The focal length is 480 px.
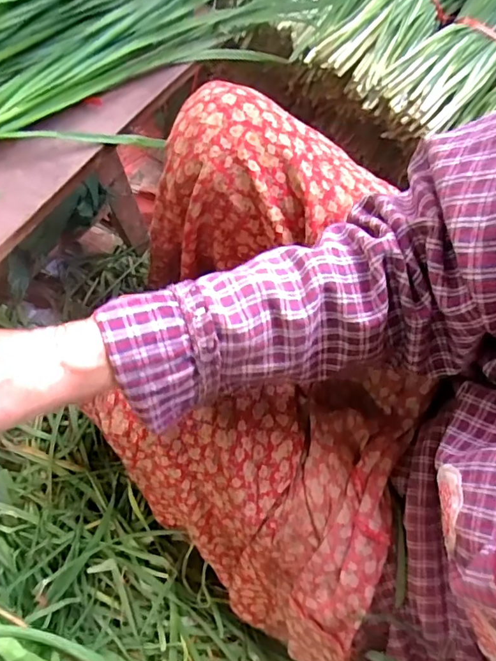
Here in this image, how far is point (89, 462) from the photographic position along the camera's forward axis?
54.6 centimetres

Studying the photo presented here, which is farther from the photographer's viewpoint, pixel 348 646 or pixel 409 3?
pixel 409 3

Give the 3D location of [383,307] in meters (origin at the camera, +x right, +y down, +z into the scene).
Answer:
(0.078, -0.010, 0.273)

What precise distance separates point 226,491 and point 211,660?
0.788ft

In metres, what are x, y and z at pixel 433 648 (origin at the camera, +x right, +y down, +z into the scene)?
(0.123, 0.213, 0.299)

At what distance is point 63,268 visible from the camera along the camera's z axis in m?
0.801

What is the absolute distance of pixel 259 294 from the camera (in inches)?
10.31

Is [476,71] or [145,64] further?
[476,71]

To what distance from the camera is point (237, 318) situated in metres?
0.258

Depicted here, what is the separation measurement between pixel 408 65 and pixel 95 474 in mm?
588

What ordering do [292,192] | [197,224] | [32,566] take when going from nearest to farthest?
1. [292,192]
2. [197,224]
3. [32,566]

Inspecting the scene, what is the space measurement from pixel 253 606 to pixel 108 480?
220mm

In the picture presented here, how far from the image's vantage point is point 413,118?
1.831 feet

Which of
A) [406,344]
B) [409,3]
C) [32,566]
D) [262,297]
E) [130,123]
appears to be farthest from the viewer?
[409,3]

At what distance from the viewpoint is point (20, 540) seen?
0.529m

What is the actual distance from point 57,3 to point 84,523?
0.512 m

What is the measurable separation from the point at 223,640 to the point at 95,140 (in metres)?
0.498

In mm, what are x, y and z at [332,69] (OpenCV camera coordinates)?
(101, -301, 595)

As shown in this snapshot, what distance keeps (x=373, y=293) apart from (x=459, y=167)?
7.5 centimetres

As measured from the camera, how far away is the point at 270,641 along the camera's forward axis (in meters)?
0.477

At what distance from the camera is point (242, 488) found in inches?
14.06

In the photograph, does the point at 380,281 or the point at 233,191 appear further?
the point at 233,191

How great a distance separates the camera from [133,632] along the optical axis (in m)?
0.498
